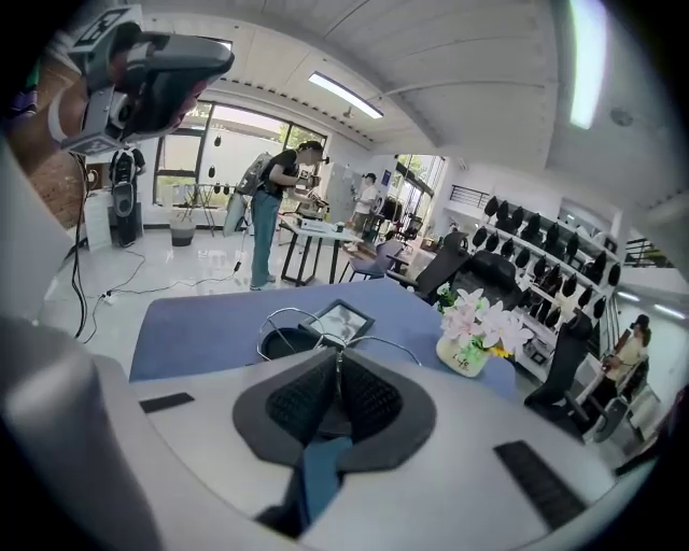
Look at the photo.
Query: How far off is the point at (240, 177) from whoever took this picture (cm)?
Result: Around 296.4 centimetres.
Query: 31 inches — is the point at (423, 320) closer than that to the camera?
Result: yes
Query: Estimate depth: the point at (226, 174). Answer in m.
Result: The point at (226, 174) sits about 2.765 metres away.
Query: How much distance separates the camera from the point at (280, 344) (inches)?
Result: Approximately 9.8 inches.
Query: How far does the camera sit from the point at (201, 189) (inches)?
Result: The point at (201, 189) sits about 97.7 inches away.
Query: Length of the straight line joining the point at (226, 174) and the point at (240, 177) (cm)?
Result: About 31.2 centimetres, straight-line.
